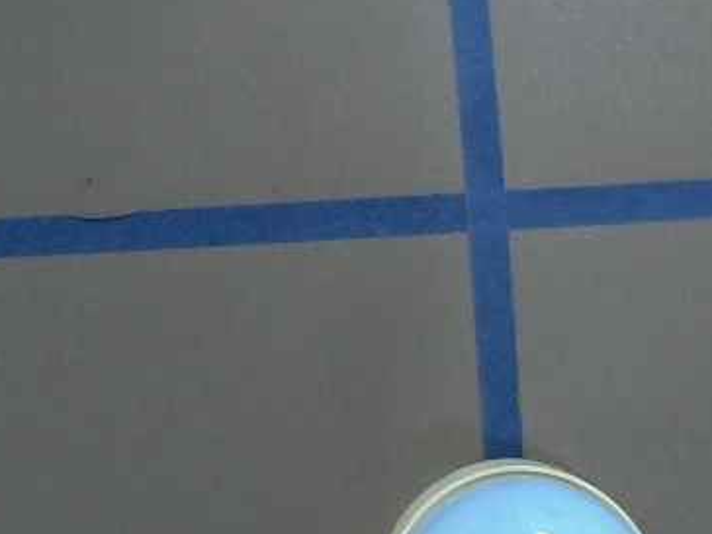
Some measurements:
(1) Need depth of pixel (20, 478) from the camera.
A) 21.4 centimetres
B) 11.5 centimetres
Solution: A
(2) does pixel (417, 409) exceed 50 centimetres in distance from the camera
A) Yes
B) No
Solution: B
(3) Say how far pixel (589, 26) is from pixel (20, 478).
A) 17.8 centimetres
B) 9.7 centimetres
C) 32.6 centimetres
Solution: A
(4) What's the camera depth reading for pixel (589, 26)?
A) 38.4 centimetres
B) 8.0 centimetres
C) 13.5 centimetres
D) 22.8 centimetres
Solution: D
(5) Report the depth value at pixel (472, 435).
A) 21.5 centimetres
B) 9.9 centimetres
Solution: A
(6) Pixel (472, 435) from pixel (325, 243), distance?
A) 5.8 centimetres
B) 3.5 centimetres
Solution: A
